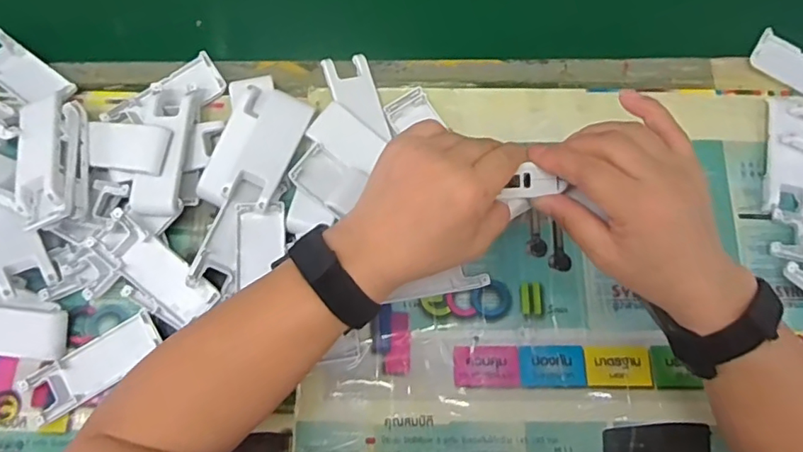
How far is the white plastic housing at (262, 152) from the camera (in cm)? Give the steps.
Opposite edges: (277, 89), (219, 206)
True size: about 10.7 cm
Size in the image = sqrt((277 - 219)^2 + (206 - 89)^2) = 131 px
Focal length: about 550 px
Distance from the camera = focal length * true size / size in the image = 550 * 10.7 / 131 = 44.9 cm
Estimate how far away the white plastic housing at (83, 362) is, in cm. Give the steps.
Opposite edges: (7, 415), (157, 329)
True size: about 13.5 cm
Size in the image = sqrt((157 - 7)^2 + (415 - 329)^2) = 173 px
Distance from the camera = focal length * true size / size in the image = 550 * 13.5 / 173 = 42.9 cm
